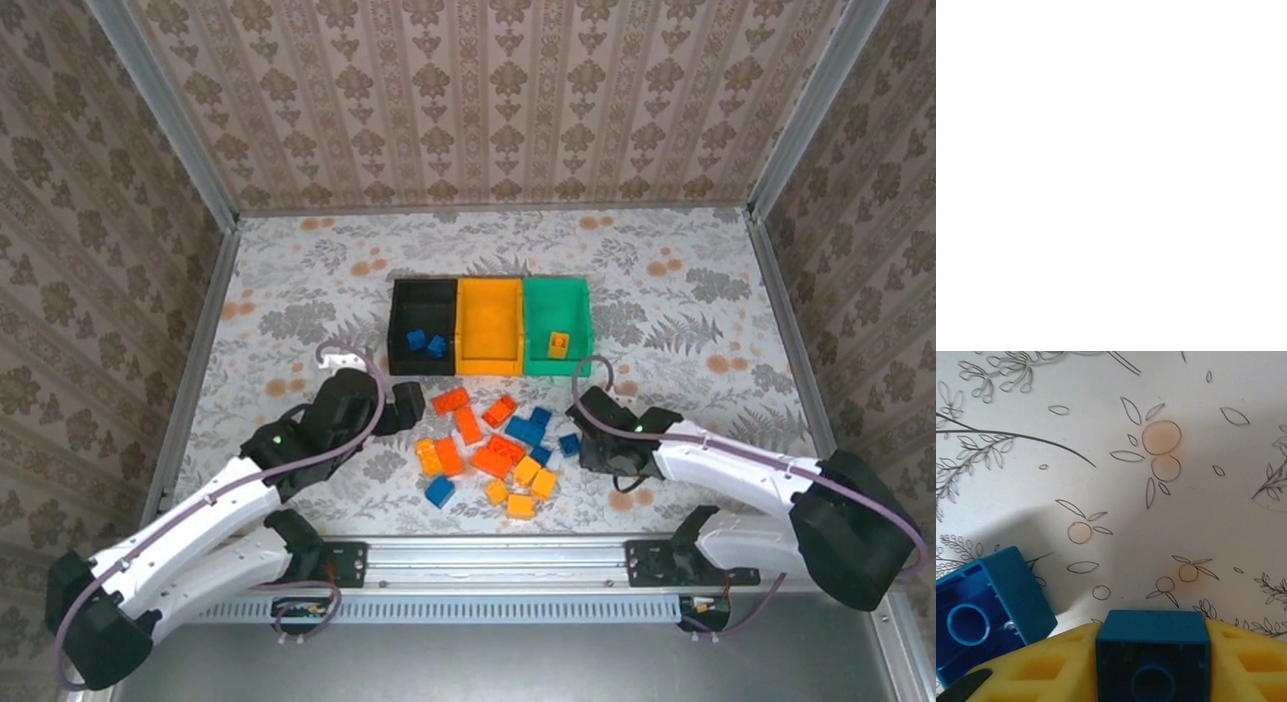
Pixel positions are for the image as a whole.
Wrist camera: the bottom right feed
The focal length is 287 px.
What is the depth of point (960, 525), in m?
0.103
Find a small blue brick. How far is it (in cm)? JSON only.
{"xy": [1153, 654], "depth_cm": 8.1}
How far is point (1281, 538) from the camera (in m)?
0.095
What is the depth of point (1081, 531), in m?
0.100
